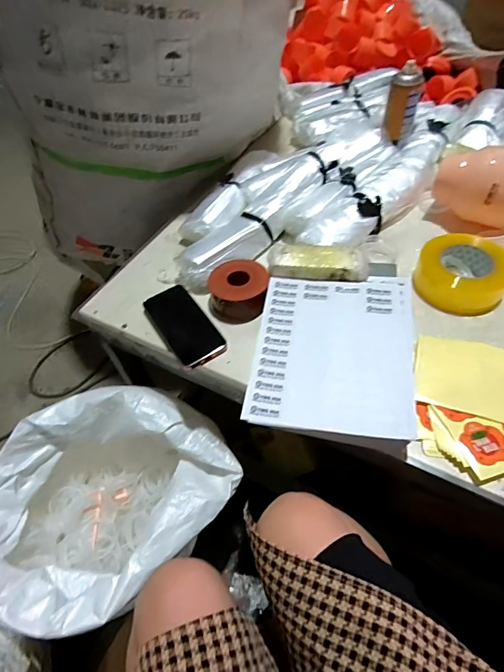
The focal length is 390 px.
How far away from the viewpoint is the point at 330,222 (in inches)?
26.72

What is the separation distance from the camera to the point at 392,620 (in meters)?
0.36

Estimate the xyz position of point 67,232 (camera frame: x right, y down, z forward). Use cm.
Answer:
(-46.9, -26.3, 99.3)

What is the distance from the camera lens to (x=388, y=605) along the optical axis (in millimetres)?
373

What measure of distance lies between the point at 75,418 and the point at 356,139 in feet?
2.52

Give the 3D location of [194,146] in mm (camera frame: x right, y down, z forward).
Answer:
(-124, -406, 840)

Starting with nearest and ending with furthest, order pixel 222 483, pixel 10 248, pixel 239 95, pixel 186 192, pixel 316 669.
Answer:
pixel 316 669
pixel 222 483
pixel 239 95
pixel 186 192
pixel 10 248

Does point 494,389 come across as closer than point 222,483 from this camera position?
Yes

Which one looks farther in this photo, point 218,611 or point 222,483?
point 222,483

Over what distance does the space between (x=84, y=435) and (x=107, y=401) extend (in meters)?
0.07

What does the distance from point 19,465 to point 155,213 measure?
61.9 centimetres

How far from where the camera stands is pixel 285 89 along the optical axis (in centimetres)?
127.7

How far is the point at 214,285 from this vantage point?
625 mm

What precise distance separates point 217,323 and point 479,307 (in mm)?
415

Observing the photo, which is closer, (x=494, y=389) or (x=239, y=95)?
(x=494, y=389)

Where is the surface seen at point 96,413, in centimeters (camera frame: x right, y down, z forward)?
(-26.3, 13.0, 66.0)

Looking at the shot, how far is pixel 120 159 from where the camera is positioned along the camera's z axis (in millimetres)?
820

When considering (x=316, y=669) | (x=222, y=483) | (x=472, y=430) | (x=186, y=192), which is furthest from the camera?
(x=186, y=192)

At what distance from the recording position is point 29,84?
748 millimetres

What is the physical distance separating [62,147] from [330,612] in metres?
0.94

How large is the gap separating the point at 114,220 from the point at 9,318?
0.82 metres

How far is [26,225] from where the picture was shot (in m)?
2.09

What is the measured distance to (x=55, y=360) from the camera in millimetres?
1370
